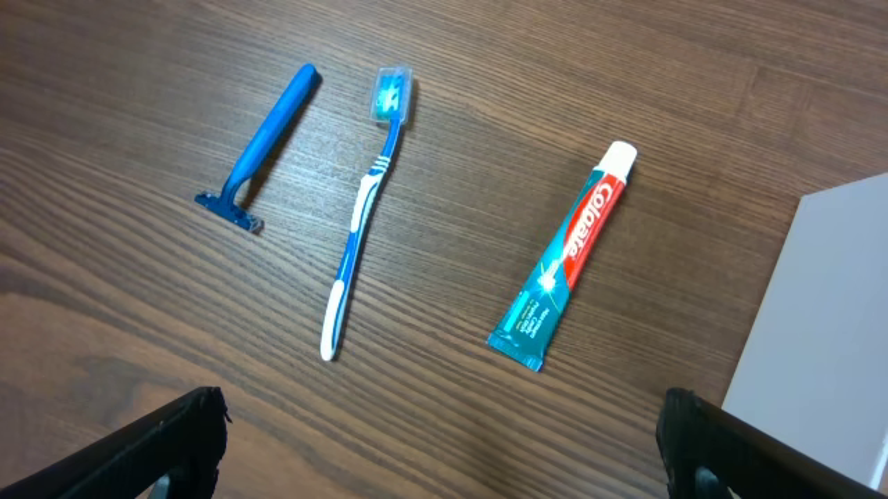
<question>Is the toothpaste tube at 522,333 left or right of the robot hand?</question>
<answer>Right, I think.</answer>
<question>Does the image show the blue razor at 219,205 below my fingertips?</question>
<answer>No.</answer>
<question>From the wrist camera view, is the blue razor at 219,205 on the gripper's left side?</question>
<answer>yes</answer>
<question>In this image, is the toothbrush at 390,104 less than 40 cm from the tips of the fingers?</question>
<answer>yes</answer>
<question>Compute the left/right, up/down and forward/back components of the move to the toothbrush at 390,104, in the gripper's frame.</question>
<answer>Go 1.3 in left, 1.2 in up and 8.7 in forward.</answer>
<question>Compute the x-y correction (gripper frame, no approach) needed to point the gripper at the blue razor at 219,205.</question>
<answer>The sideways and vertical offset from the gripper's axis to the blue razor at 219,205 is 5.5 in left and 1.0 in down.</answer>
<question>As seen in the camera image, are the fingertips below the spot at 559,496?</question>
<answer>No.</answer>
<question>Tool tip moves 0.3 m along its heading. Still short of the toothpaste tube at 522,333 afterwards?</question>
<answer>no</answer>
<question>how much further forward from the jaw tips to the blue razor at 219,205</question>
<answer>That'd be 7.5 in.</answer>
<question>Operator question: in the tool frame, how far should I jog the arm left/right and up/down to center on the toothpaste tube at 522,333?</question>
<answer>It's 1.8 in right and 3.5 in down.</answer>
